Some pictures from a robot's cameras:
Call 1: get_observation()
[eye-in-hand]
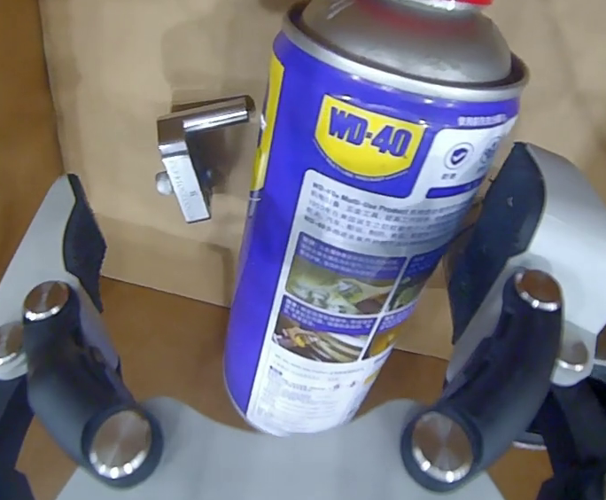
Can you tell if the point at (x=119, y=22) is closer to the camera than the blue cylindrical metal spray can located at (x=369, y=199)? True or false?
false
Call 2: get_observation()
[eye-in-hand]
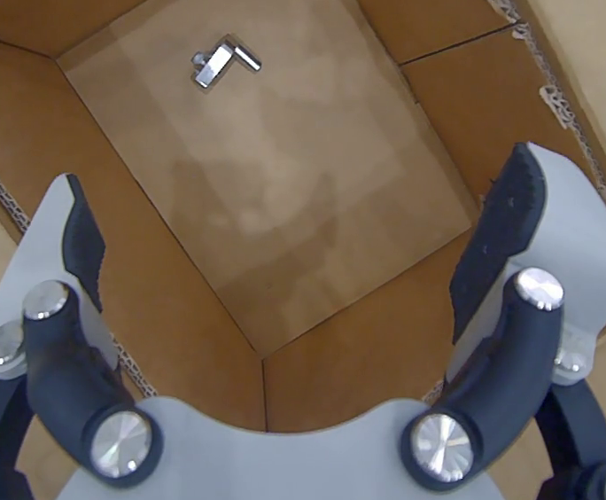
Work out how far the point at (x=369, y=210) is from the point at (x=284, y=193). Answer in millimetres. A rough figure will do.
70 millimetres
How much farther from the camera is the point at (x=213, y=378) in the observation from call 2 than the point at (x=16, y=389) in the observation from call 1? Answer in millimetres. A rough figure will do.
187 millimetres
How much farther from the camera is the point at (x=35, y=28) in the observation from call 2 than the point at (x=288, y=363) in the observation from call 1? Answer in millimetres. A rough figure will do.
87 millimetres
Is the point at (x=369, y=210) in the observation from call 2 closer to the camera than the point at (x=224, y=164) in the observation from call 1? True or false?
false
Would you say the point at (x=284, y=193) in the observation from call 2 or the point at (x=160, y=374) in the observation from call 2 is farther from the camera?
the point at (x=284, y=193) in the observation from call 2
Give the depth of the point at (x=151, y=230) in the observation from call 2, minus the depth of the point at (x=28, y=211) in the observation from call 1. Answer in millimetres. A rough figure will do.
104 millimetres
